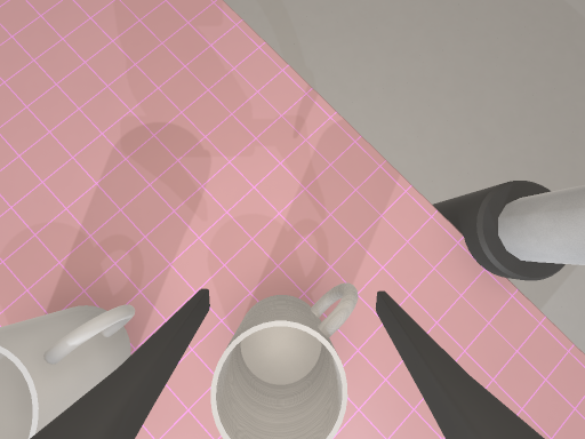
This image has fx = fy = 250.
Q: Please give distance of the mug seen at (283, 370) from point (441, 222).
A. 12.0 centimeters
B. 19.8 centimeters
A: B. 19.8 centimeters
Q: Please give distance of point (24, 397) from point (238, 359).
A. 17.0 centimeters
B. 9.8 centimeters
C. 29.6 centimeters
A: A. 17.0 centimeters
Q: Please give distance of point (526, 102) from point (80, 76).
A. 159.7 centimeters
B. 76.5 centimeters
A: A. 159.7 centimeters
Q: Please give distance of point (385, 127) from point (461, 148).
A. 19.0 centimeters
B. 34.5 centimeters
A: B. 34.5 centimeters
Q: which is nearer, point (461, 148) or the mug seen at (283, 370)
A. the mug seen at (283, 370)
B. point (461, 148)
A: A. the mug seen at (283, 370)
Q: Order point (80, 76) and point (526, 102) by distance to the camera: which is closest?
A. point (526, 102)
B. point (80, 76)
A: B. point (80, 76)
